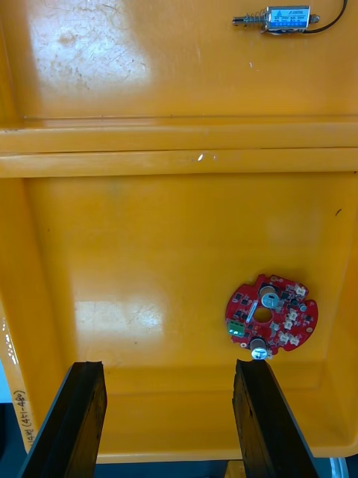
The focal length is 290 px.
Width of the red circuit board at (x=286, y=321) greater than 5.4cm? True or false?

true

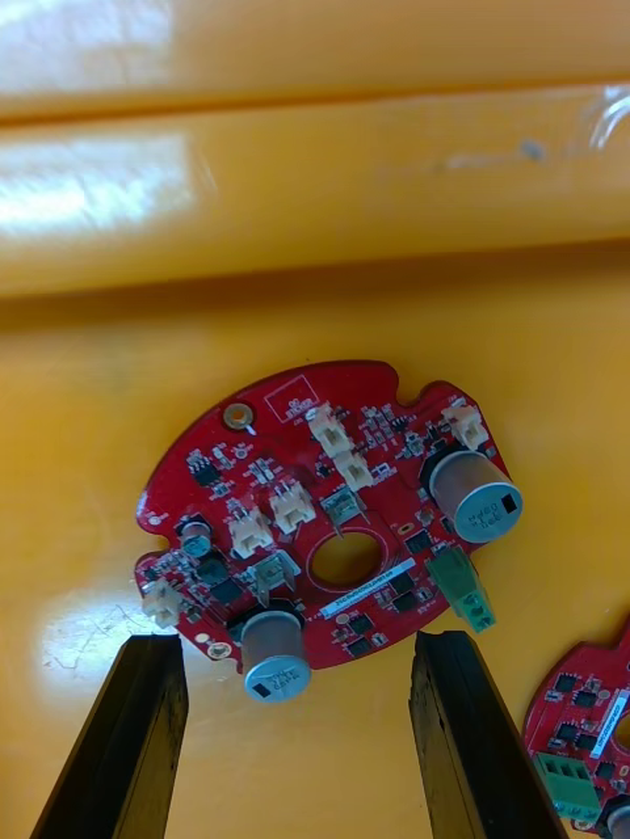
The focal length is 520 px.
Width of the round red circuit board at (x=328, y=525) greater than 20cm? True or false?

false

